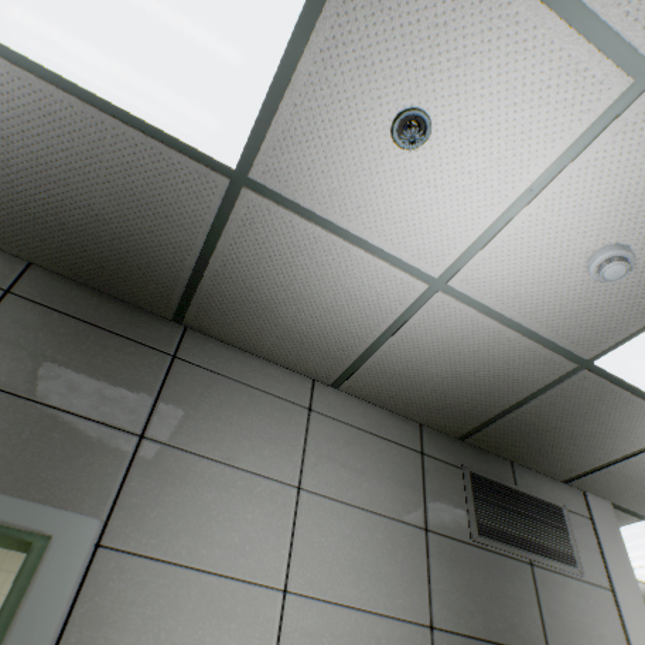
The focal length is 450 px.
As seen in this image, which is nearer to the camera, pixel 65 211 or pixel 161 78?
pixel 161 78

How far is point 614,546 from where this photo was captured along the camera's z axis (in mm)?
3179

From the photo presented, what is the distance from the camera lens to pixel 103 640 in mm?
1513

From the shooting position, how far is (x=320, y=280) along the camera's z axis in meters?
2.19

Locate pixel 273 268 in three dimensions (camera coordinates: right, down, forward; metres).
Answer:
(-0.23, -0.25, 2.17)

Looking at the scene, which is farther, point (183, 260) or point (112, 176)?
point (183, 260)

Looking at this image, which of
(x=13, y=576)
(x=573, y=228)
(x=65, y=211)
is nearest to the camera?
(x=573, y=228)

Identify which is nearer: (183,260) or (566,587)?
(183,260)

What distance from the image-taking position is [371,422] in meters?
2.78

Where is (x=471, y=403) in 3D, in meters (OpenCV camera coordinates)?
(0.92, 0.51, 2.76)

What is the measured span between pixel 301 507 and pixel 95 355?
4.11 feet

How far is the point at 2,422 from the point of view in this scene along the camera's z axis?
1.79m

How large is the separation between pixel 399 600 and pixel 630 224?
6.49 ft

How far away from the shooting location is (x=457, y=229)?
6.36ft

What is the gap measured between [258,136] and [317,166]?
25 centimetres

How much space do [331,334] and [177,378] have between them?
0.84m

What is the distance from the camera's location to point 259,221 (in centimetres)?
200

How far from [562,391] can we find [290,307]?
5.37 feet

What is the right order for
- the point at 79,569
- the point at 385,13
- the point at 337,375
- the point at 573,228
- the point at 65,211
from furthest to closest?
the point at 337,375, the point at 65,211, the point at 573,228, the point at 79,569, the point at 385,13

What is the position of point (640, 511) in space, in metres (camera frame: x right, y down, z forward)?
(2.55, 1.53, 3.55)

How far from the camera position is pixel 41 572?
60.1 inches

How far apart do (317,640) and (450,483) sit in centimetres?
131

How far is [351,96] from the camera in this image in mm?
1620
